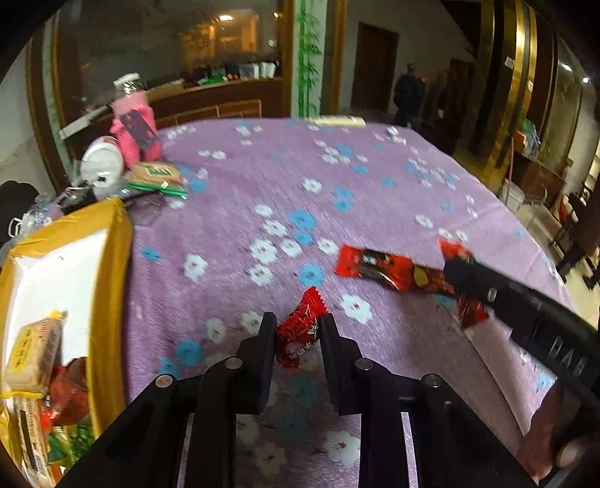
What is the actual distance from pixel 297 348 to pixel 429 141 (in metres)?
3.278

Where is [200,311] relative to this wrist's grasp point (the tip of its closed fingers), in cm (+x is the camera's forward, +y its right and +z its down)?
(2.9, -7.2, 0.5)

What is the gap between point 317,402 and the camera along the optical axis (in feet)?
0.405

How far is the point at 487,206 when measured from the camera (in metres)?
0.291

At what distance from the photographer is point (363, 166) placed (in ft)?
1.110

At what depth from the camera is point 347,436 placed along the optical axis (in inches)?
4.23

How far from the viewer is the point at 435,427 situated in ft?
0.144

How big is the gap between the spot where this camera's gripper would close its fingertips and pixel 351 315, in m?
0.056

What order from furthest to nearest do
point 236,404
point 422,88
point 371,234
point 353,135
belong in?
point 422,88, point 353,135, point 371,234, point 236,404

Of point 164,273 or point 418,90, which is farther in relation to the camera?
point 418,90

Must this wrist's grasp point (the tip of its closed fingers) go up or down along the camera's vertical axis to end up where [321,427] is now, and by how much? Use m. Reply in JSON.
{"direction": "down", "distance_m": 0.067}

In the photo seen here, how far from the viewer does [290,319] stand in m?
0.117

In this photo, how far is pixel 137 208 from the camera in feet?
0.760

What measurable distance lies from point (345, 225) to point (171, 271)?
0.580 feet

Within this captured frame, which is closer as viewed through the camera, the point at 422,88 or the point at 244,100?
the point at 244,100

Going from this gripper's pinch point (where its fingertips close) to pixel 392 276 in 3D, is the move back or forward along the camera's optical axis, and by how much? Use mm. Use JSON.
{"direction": "forward", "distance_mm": 47}

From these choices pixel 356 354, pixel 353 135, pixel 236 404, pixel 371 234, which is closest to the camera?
pixel 236 404

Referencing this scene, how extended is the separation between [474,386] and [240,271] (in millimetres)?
218

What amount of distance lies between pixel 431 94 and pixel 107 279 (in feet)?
12.079

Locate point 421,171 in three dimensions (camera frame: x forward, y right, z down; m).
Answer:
(0.346, 0.223, -0.155)

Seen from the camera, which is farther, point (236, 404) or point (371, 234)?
point (371, 234)

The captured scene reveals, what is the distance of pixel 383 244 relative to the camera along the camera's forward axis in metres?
0.219

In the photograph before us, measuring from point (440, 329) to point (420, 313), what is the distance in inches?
0.91

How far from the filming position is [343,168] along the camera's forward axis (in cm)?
32.6

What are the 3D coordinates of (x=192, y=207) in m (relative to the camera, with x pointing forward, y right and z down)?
(0.246, -0.122, -0.060)

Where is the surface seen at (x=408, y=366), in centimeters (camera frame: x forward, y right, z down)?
(13.8, 8.0, 7.7)

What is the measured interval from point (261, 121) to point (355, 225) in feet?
1.238
